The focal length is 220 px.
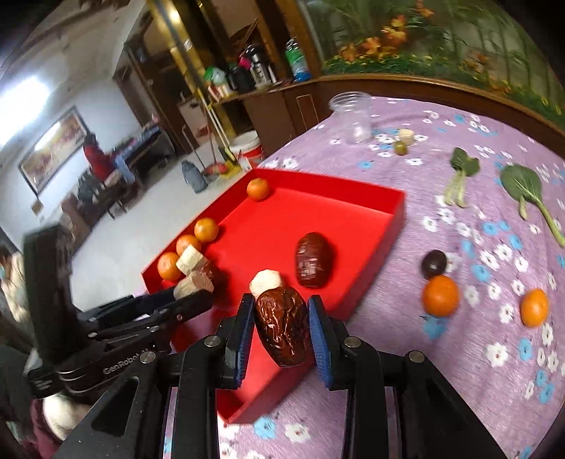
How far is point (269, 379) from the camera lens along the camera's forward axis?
0.111 metres

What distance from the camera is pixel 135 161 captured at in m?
2.659

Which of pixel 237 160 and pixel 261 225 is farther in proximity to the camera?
pixel 237 160

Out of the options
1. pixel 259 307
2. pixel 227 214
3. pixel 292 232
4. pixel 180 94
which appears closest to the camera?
pixel 259 307

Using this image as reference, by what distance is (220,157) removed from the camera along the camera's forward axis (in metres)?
2.254

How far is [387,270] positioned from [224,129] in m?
2.155

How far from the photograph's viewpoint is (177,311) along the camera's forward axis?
5.58 inches

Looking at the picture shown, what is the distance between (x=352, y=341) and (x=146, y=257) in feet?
6.797

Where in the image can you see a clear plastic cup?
(353,117)

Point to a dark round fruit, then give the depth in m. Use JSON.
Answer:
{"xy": [434, 263], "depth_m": 0.153}

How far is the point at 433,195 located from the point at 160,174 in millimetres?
3827

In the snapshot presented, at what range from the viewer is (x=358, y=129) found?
1.068ft

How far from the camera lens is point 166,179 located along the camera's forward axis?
2.796 m

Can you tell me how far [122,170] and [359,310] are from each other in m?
3.562

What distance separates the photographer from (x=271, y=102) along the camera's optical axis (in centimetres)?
127.1

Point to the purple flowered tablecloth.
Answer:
(459,353)

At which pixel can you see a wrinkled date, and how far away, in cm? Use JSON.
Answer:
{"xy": [283, 327], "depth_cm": 10.2}

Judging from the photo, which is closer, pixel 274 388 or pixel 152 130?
pixel 274 388

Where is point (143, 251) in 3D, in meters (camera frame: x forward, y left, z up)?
(1.805, 1.315, -0.079)

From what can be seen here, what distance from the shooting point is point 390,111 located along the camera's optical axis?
1.311 ft

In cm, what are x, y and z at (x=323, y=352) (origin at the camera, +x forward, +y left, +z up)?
(7.6, -1.7, -4.2)
